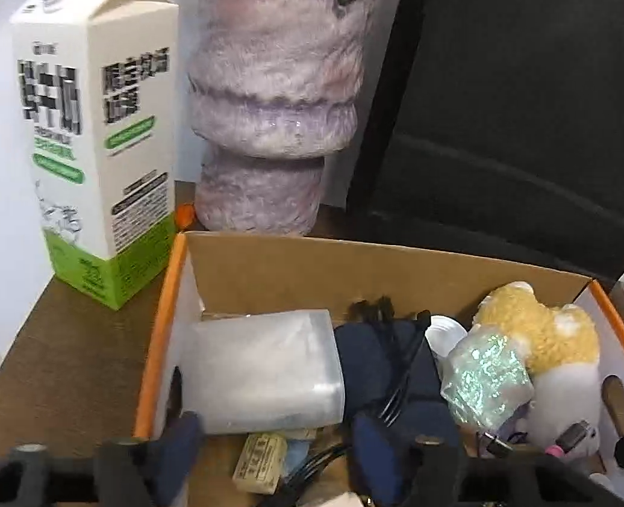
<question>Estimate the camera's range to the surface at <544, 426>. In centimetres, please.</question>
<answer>Estimated at 24.5 centimetres.</answer>
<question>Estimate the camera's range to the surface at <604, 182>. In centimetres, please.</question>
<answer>Estimated at 29.9 centimetres.</answer>
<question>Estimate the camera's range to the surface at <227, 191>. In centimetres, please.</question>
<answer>Estimated at 34.1 centimetres.</answer>
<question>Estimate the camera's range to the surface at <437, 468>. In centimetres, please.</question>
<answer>Estimated at 8.4 centimetres.</answer>
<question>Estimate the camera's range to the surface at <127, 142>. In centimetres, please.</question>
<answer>Estimated at 23.4 centimetres.</answer>
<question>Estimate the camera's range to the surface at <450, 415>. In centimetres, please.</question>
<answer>Estimated at 24.3 centimetres.</answer>
